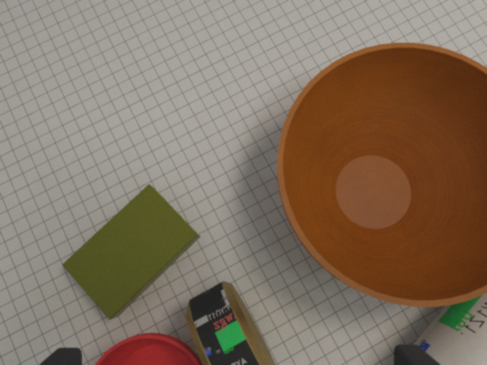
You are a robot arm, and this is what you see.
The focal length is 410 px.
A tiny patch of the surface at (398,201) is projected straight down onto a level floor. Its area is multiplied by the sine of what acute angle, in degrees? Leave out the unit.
90
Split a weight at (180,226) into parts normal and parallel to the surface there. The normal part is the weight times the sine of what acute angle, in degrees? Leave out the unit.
90
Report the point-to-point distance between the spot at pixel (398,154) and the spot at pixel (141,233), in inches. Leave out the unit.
8.7
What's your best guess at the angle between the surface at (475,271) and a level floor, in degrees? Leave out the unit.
76
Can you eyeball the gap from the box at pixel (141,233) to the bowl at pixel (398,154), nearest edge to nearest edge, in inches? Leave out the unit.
3.1
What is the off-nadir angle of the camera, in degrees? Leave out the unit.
12
